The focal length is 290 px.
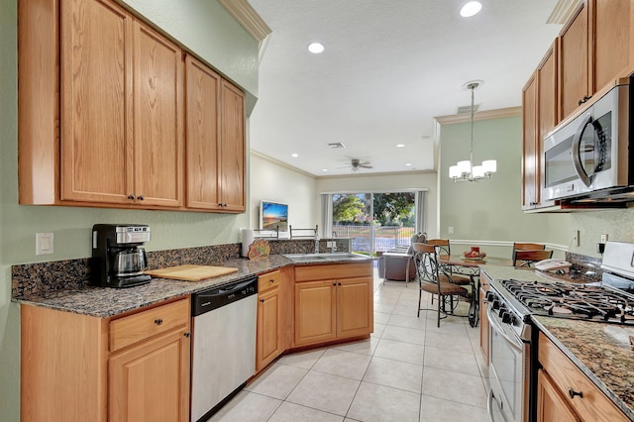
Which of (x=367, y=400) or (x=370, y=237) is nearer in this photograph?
(x=367, y=400)

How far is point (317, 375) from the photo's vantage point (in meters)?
2.39

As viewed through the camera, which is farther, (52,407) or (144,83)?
(144,83)

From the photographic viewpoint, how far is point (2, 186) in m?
1.37

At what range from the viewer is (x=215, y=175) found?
2342 millimetres

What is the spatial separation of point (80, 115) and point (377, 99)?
3163mm

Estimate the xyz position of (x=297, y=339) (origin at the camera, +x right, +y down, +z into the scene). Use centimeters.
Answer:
(-18, 121, 273)

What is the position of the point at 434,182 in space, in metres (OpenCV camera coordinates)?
(3.33, -0.80, 8.23)

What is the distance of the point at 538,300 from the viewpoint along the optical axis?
144cm

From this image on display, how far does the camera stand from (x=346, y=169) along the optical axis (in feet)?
27.2

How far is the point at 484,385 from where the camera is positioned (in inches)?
89.0

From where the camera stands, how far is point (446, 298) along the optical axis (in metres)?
4.72

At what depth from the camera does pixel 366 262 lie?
3.00m

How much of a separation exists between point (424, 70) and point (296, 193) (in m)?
5.66

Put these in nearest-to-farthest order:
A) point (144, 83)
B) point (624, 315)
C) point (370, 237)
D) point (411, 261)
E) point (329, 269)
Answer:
point (624, 315)
point (144, 83)
point (329, 269)
point (411, 261)
point (370, 237)

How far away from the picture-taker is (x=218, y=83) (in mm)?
2354

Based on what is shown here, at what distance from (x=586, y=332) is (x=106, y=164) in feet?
7.48

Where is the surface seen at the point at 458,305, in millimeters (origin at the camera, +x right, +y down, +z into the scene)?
(2183, 1463, 4484)

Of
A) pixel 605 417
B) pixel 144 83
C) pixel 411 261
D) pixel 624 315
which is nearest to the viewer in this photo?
pixel 605 417

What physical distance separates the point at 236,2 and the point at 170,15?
62 cm

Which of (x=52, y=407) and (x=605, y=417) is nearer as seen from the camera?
(x=605, y=417)

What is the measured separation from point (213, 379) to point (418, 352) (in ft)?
6.42

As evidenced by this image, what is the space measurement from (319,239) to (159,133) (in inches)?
81.3
